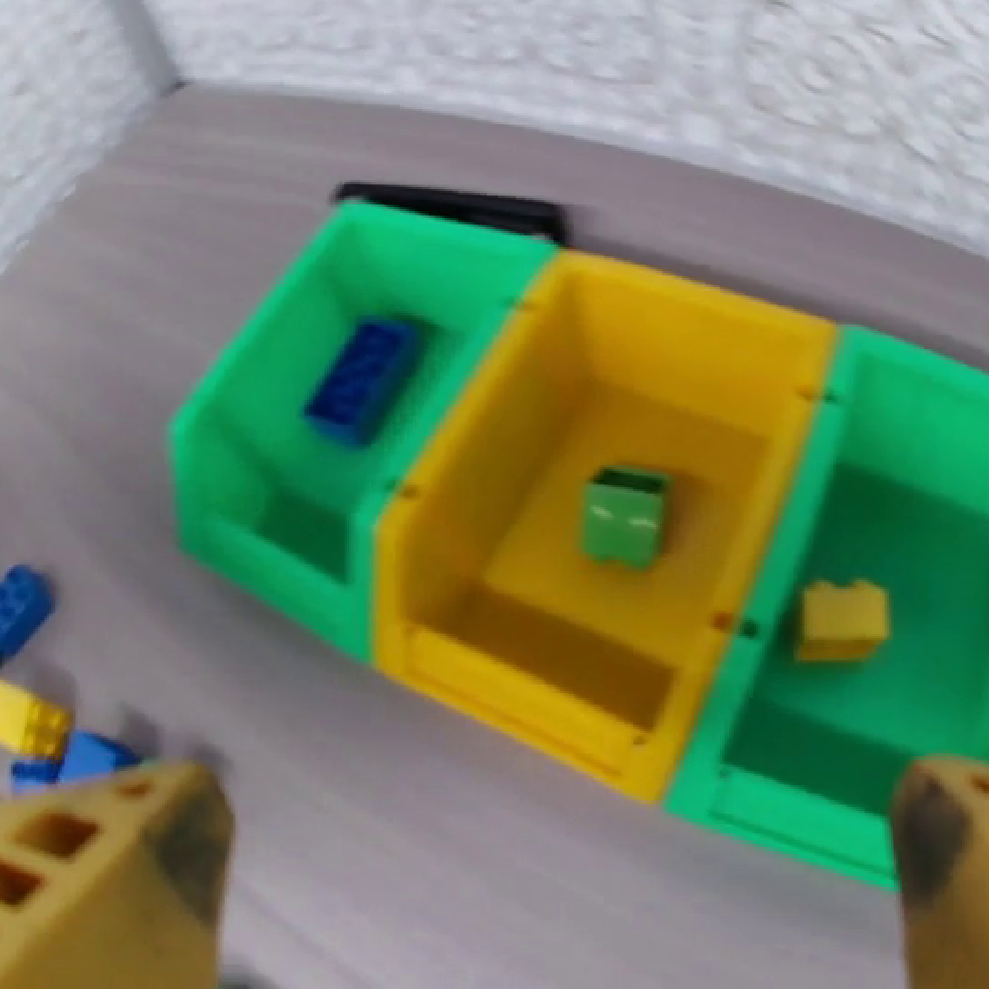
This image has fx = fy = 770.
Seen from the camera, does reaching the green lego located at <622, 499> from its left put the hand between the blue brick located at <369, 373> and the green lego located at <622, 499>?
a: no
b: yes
b: yes
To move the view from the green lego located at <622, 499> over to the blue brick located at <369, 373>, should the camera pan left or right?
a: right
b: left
b: left
